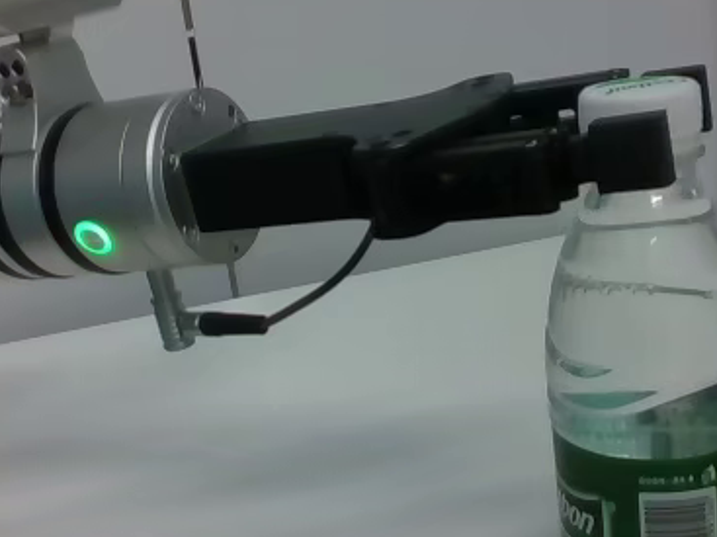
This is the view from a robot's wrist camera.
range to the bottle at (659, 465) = 0.316 m.
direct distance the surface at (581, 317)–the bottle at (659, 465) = 0.045 m.
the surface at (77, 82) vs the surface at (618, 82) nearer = The surface at (618, 82).
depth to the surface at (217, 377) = 0.637 m.
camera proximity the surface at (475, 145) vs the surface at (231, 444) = The surface at (475, 145).
